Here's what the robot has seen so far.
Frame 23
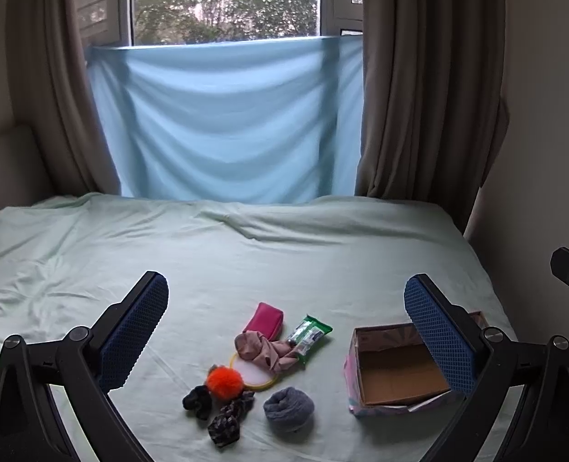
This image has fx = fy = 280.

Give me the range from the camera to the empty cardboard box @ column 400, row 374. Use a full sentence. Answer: From the lens, the empty cardboard box @ column 400, row 374 is about 20.3 inches away.
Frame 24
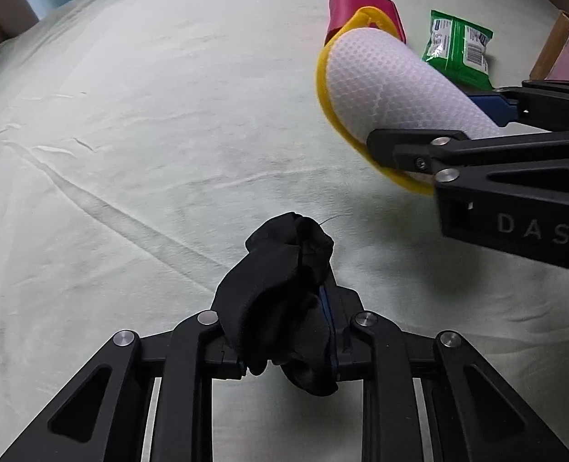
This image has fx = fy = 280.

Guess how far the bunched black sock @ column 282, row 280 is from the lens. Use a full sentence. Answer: The z-distance from the camera to the bunched black sock @ column 282, row 280 is 3.5 inches.
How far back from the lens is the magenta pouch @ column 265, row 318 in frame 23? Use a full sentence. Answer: The estimated depth of the magenta pouch @ column 265, row 318 in frame 23 from the camera is 24.7 inches.
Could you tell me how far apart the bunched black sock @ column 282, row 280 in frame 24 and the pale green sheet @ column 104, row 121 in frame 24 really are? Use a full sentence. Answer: The 3D distance between the bunched black sock @ column 282, row 280 in frame 24 and the pale green sheet @ column 104, row 121 in frame 24 comes to 8.7 inches.
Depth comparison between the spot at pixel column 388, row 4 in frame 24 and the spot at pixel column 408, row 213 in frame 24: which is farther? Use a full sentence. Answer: From the camera's viewpoint, the farther of the spot at pixel column 388, row 4 in frame 24 and the spot at pixel column 408, row 213 in frame 24 is the spot at pixel column 388, row 4 in frame 24.
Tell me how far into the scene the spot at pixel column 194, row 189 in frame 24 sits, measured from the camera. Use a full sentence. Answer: The camera is separated from the spot at pixel column 194, row 189 in frame 24 by 6.6 inches.
